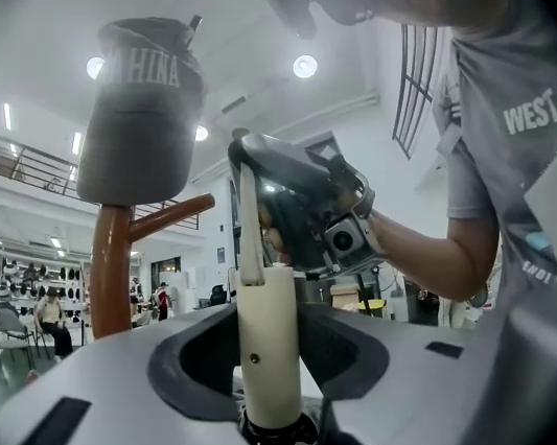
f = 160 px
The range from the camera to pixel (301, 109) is 3.54 m.
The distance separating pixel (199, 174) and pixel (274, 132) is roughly 2.75 m.
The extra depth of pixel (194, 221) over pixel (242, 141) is 4.47 m.
